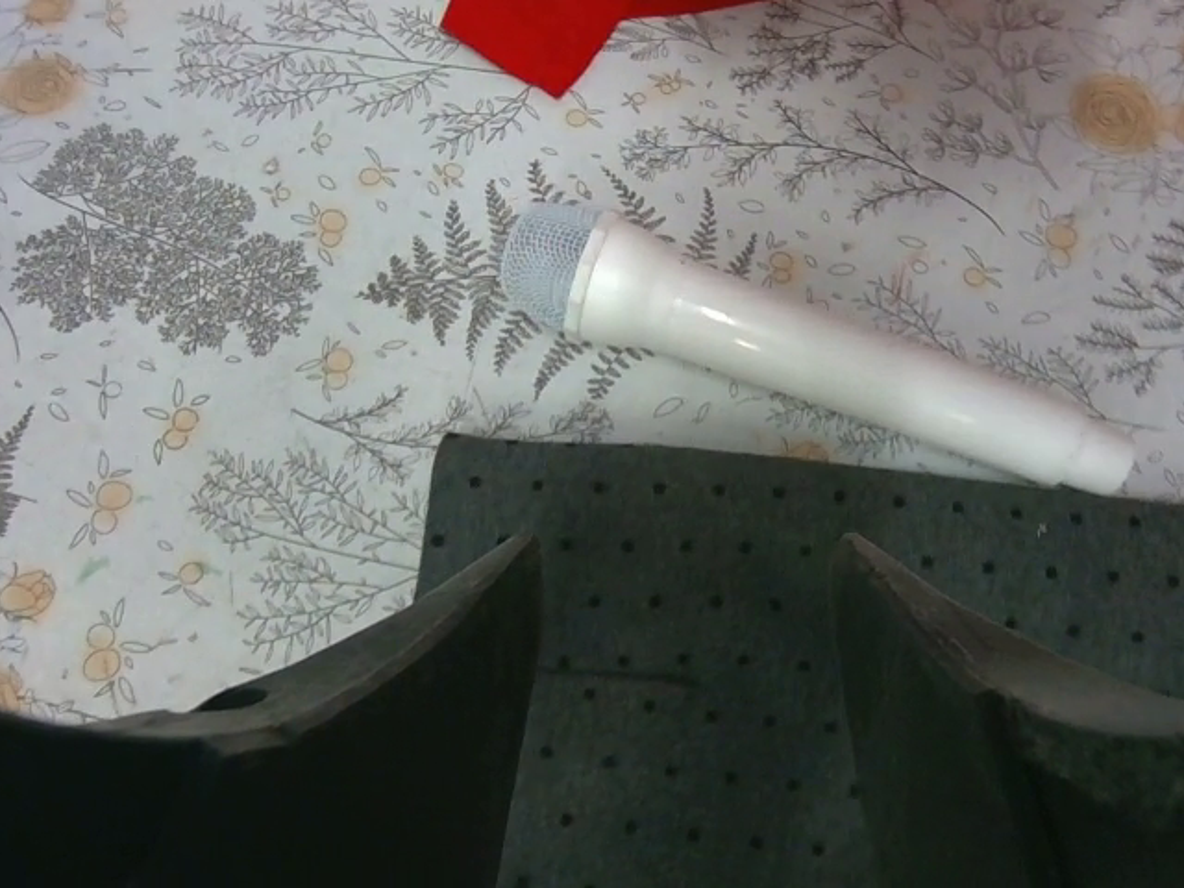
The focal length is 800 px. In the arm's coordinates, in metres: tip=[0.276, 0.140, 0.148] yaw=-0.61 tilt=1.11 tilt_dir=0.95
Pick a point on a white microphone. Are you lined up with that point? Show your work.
White microphone: pixel (596, 278)
Spot straight below the gripper: (684, 594)
Offset right in the image ≈ -0.029 m
Offset up in the image ≈ 0.102 m
Image right, in the arm's axes = (cos(yaw), sin(yaw)) = (cos(-0.61), sin(-0.61)) = (0.820, -0.573)
Image up, in the arm's axes = (-sin(yaw), cos(yaw)) = (0.573, 0.820)
Move = offset right * image right + offset up * image up = -0.029 * (0.820, -0.573) + 0.102 * (0.573, 0.820) = (0.035, 0.100) m
Target = tip + move = (0.276, 0.140) + (0.035, 0.100) = (0.311, 0.240) m
Distance to move = sqrt(0.035^2 + 0.100^2) = 0.106 m
Lined up (within 0.02 m)? 0.106 >= 0.02, so no
